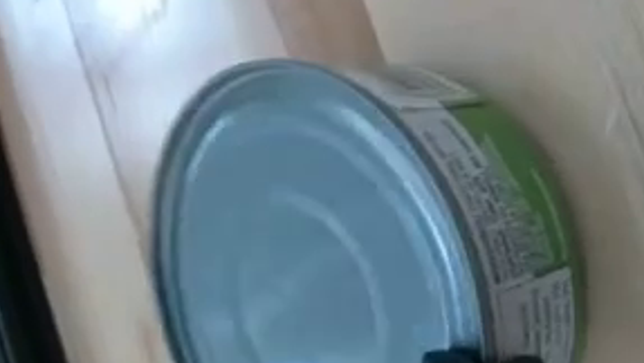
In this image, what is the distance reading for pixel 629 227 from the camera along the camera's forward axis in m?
0.09

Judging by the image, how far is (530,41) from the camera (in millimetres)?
101

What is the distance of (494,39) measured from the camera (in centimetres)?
10.6

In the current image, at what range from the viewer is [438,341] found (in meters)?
0.10

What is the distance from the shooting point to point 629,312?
0.09 m
